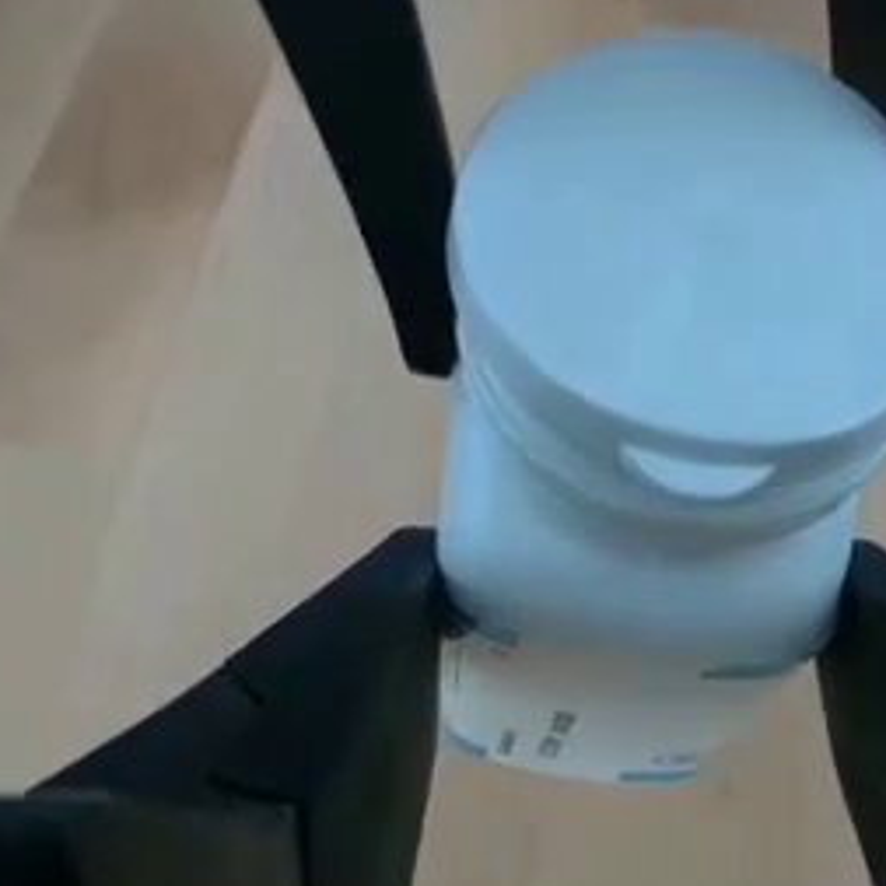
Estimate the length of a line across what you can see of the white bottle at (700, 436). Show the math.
Real size ≈ 6.9 cm
Edge pixels: (688, 774), (716, 36)
Apparent size = √((716 - 688)² + (774 - 36)²) = 739 px
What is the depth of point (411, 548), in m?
0.101
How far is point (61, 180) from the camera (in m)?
0.273
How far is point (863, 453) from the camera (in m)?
0.080
